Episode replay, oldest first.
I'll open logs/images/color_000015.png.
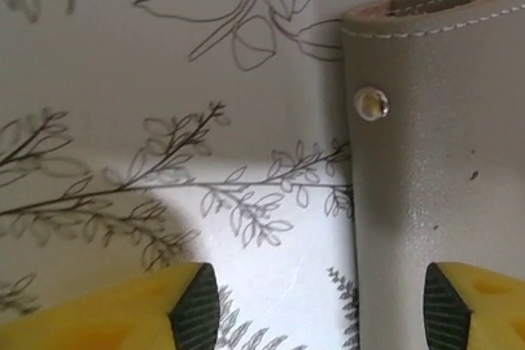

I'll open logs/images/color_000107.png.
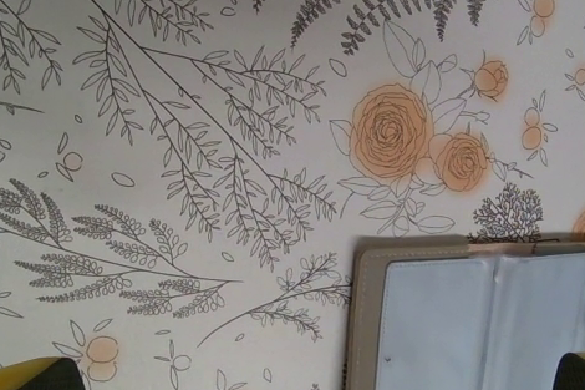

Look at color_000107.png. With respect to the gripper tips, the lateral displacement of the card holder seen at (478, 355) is 3.1 inches right.
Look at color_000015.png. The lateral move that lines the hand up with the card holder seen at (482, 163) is 1.3 inches right.
